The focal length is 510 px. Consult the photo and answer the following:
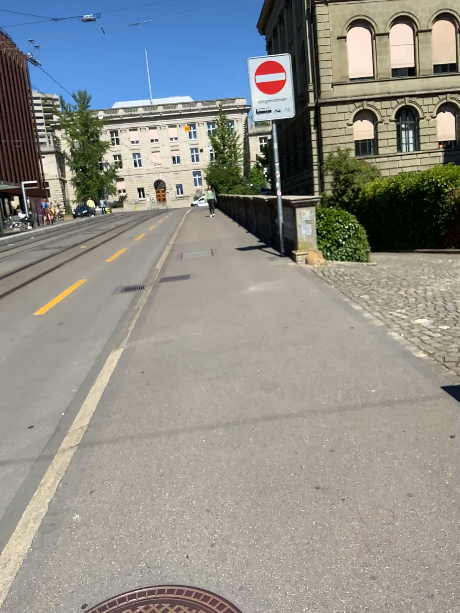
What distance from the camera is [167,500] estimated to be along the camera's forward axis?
2.38 m

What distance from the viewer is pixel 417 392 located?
323 cm

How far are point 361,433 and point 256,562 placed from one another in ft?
3.55

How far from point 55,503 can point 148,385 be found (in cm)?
139

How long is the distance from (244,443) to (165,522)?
71 cm

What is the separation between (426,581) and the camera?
5.73ft

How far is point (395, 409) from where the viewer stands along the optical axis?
304 centimetres

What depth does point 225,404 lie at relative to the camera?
3.33 m

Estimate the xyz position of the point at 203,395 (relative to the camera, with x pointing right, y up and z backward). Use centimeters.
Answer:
(-19, -62, -353)

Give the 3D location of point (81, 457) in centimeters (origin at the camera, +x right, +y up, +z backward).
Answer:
(-83, -85, -287)

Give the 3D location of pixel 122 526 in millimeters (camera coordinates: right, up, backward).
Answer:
(-472, -965, -2229)

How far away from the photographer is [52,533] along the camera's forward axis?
2.25 metres

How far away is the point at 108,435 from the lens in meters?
3.08

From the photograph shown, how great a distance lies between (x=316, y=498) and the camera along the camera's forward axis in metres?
2.26

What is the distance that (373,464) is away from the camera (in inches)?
96.7

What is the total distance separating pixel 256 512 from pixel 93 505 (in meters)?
0.78
